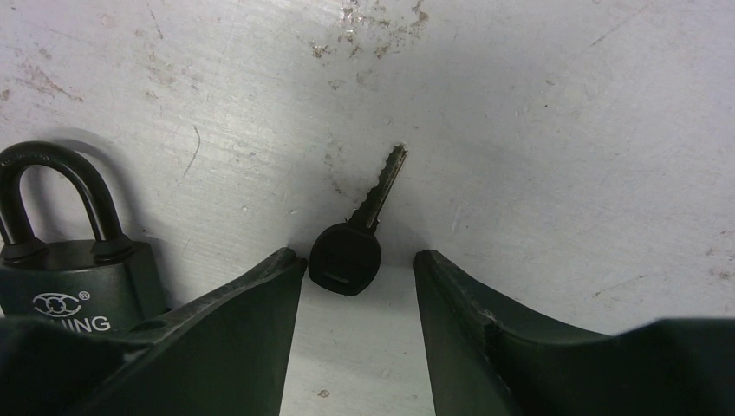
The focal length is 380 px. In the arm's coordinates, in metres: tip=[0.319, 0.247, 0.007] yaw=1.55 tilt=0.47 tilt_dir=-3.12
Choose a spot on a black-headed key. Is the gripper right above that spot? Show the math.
Black-headed key: pixel (355, 243)
Going straight down, the gripper lands at: (357, 253)
Gap right in the image ≈ 0.000 m
Gap up in the image ≈ 0.008 m
Image right, in the arm's axes = (cos(yaw), sin(yaw)) = (cos(1.55), sin(1.55)) = (0.021, 1.000)
Image up, in the arm's axes = (-sin(yaw), cos(yaw)) = (-1.000, 0.021)
Move = gap right × image right + gap up × image up = 0.000 × (0.021, 1.000) + 0.008 × (-1.000, 0.021) = (-0.008, 0.000) m
Goal = tip + move = (0.319, 0.247) + (-0.008, 0.000) = (0.311, 0.247) m
Length of the move = √((-0.008)² + 0.000²) = 0.008 m
Lined up (within 0.02 m)? 0.008 < 0.02, so yes
